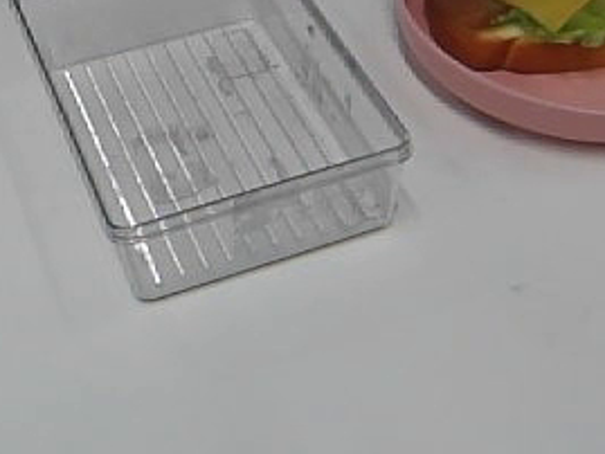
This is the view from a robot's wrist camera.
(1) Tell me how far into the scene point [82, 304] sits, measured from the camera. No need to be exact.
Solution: 47 centimetres
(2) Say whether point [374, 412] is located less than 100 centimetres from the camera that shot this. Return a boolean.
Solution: True
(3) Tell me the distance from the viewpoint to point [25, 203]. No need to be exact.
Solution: 52 centimetres
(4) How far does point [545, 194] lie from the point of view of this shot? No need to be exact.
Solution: 51 centimetres
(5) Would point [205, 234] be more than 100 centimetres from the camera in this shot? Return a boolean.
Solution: False
